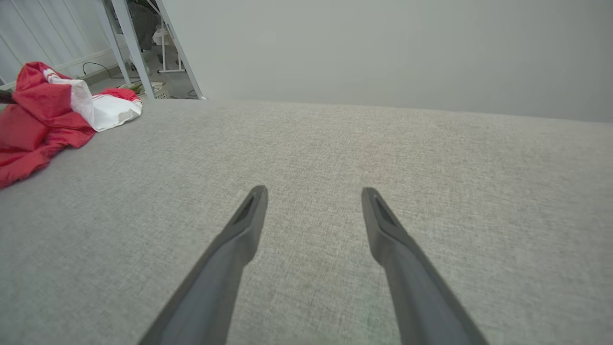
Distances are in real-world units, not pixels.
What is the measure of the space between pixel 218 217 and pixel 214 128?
15.2 centimetres

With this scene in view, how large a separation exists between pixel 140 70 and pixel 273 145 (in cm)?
116.8

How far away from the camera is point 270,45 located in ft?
1.731

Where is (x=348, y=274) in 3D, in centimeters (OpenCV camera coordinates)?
(2.2, 5.3, 12.0)

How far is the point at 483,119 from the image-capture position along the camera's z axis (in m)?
0.233

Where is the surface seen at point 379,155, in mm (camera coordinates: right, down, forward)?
(61, -14, 194)

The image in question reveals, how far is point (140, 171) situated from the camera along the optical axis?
0.738ft

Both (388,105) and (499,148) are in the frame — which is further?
(388,105)

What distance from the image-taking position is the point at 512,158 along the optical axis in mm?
174

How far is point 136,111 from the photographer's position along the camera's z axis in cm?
35.9

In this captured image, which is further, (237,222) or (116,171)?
(116,171)

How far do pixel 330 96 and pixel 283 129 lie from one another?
321 millimetres

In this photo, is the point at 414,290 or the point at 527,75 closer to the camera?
the point at 414,290

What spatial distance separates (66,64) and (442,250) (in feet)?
10.461

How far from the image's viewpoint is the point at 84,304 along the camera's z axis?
0.129 meters

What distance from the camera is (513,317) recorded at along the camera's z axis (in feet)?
0.313

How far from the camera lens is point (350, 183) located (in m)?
0.171
